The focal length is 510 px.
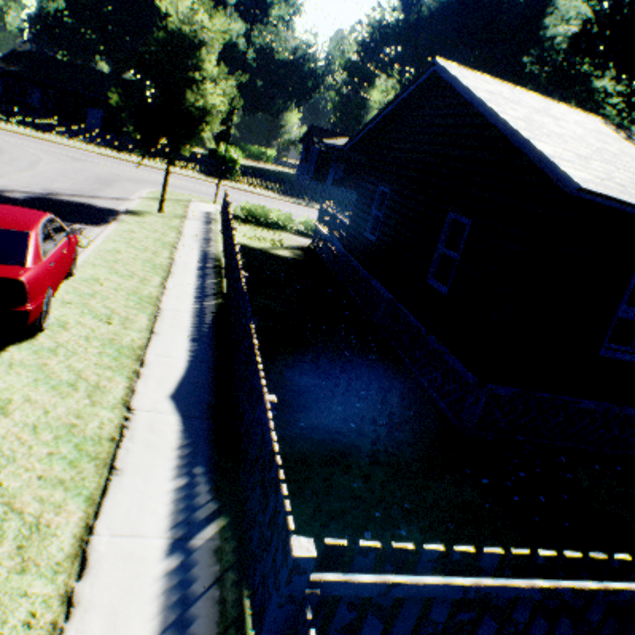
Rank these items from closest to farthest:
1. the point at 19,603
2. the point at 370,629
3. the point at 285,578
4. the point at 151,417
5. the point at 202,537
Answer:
the point at 285,578 < the point at 370,629 < the point at 19,603 < the point at 202,537 < the point at 151,417

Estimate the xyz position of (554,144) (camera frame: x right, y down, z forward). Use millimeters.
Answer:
(3824, -2793, 7896)

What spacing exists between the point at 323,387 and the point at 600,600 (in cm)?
575

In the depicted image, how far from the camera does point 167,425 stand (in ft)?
22.6

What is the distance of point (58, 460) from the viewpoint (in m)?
5.74

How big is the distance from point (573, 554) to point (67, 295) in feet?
31.0

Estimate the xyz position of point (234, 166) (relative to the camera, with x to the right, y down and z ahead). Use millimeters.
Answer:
(-6282, -11676, 38940)

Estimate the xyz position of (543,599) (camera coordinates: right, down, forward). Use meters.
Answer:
(1.74, 2.15, 3.95)

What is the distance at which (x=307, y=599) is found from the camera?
3415 mm

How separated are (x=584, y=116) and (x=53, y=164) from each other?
23.2 metres

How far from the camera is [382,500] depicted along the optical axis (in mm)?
6621

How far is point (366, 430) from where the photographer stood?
8.31m

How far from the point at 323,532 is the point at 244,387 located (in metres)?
2.31

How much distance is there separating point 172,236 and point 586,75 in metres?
30.7

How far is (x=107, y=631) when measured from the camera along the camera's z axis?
4136 millimetres

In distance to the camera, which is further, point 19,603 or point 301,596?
point 19,603

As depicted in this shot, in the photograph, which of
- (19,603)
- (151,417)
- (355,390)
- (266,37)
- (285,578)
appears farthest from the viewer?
(266,37)

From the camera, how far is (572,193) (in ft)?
21.3

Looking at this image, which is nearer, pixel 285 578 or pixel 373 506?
pixel 285 578

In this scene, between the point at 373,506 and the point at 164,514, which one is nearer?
the point at 164,514

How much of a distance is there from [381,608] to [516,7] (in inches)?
2981

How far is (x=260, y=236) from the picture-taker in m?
21.5

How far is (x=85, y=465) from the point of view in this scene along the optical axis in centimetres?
578
